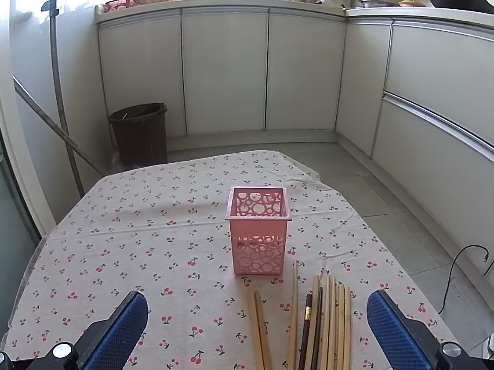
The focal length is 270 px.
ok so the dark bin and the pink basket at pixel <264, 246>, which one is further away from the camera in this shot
The dark bin.

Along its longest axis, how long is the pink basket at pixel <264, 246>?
120 millimeters.

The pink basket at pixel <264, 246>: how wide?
67 millimeters.

